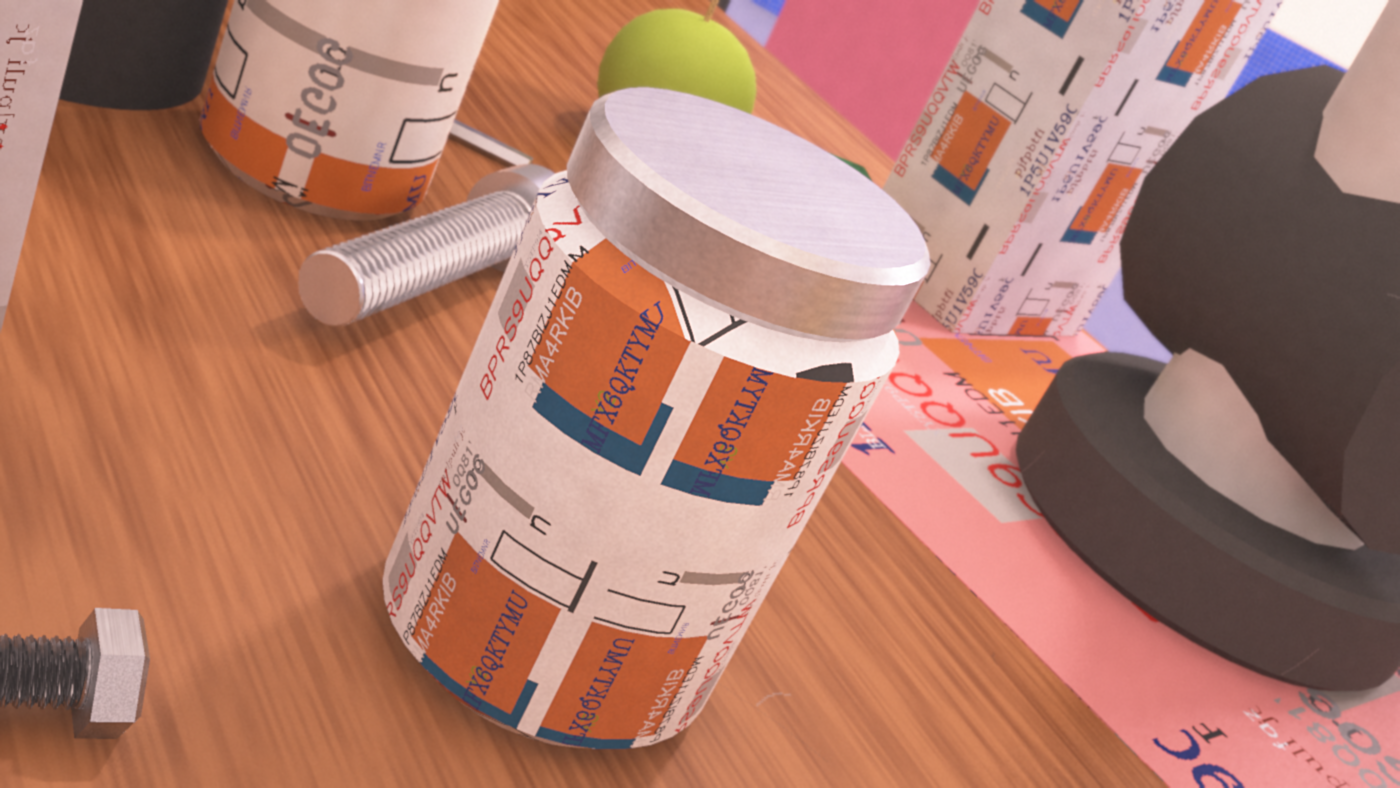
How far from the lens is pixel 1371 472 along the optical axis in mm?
415

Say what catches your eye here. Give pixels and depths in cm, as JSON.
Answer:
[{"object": "bolt", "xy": [421, 250], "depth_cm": 39.8}]

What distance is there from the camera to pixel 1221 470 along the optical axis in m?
0.455

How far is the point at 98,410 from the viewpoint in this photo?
323mm

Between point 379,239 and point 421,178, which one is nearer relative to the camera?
point 379,239

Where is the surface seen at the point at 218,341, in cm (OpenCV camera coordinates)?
(-11.6, -1.3, 36.5)

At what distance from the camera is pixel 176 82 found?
45.8 cm

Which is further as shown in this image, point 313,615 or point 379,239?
point 379,239

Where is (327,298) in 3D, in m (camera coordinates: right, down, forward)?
(-0.092, -0.024, 0.377)

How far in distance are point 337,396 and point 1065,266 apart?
33.3cm

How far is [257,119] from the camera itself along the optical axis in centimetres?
42.6

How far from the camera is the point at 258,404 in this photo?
1.147 feet

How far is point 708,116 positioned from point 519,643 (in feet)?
0.340

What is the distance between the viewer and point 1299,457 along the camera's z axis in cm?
43.2

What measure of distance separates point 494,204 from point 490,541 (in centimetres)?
18.4

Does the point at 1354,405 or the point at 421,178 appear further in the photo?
the point at 421,178

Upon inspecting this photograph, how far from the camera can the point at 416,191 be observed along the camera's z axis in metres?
0.455

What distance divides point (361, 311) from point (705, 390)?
153 millimetres
